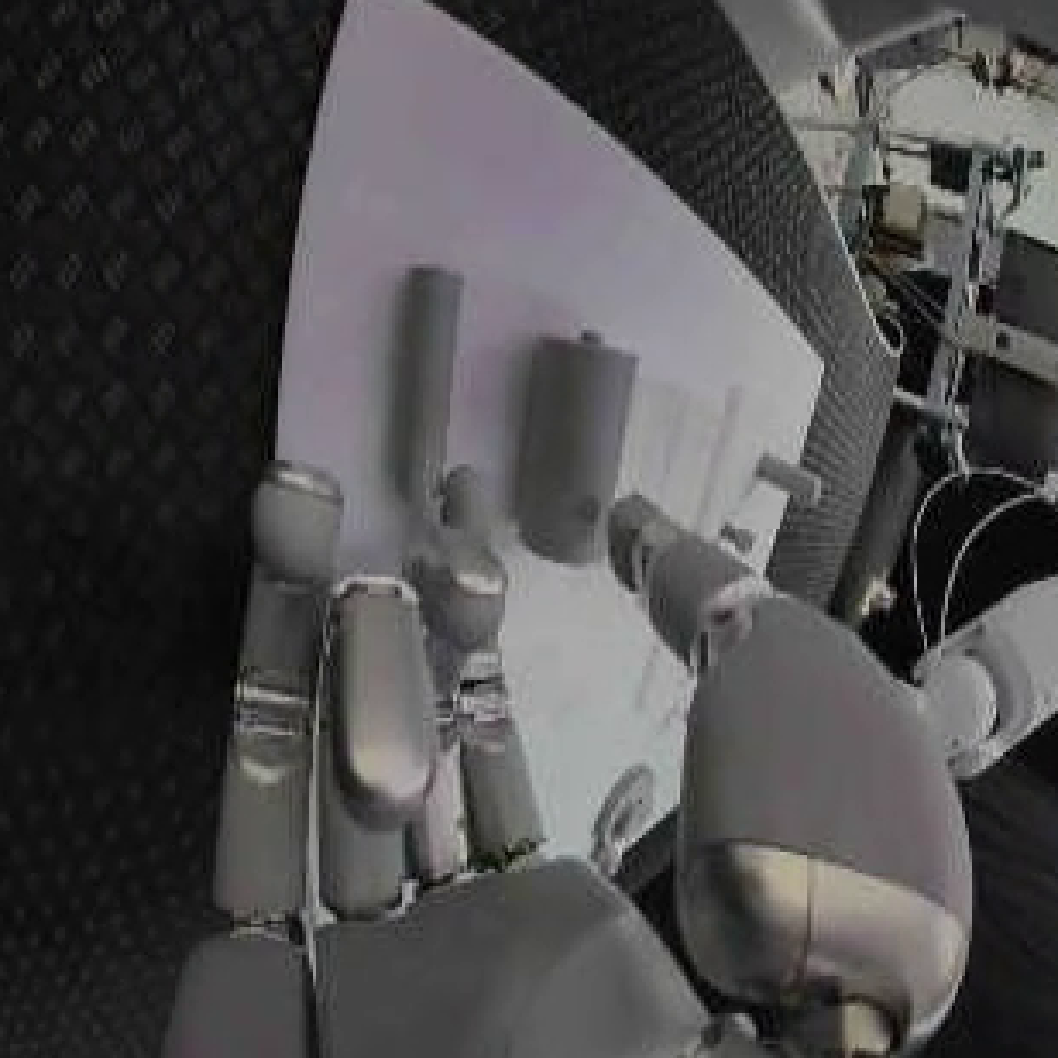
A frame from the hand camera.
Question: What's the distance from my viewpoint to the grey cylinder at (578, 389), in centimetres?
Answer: approximately 13.7 centimetres

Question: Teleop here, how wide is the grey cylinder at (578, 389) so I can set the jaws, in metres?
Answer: approximately 0.032 metres

